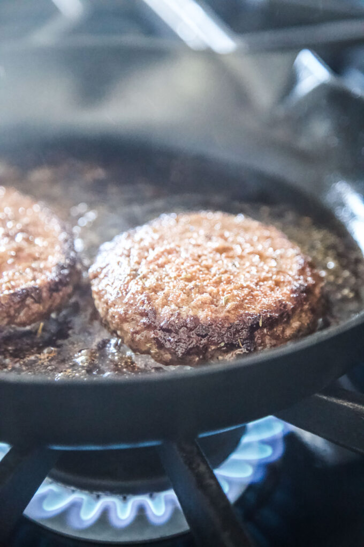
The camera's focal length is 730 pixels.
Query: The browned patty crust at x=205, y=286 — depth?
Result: 31 centimetres
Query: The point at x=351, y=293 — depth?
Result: 34 centimetres
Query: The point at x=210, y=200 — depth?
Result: 41 centimetres
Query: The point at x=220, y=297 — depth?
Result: 31 centimetres
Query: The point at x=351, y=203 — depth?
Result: 38 centimetres
